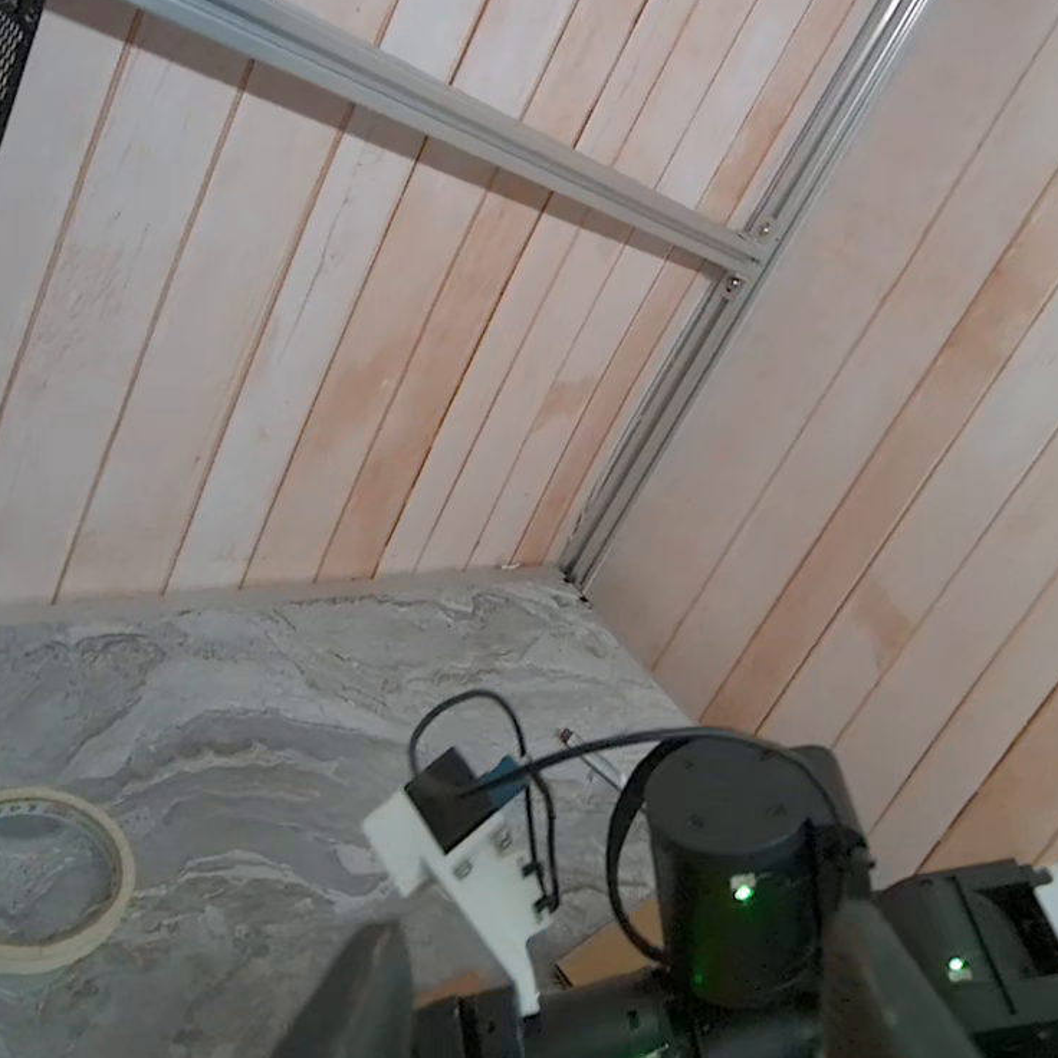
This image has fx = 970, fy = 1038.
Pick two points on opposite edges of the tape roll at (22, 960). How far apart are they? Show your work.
Actual size ~ 8.9 cm
Opposite edges: (23, 788), (23, 973)
Size in the image = 973 - 788 = 185 px
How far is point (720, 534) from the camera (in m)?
1.003
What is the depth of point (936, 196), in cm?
91.4
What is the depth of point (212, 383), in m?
0.649
